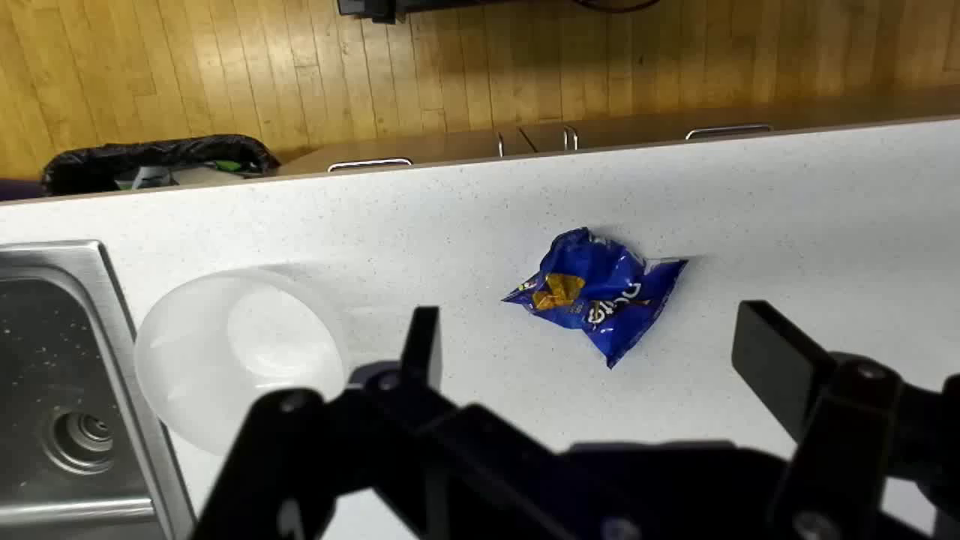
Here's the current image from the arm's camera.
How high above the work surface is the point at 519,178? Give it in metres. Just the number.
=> 0.000
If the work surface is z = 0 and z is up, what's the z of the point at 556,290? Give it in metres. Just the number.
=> 0.048
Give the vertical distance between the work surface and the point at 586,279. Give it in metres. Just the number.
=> 0.044
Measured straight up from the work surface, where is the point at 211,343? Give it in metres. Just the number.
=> 0.017
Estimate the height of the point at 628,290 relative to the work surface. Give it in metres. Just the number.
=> 0.056
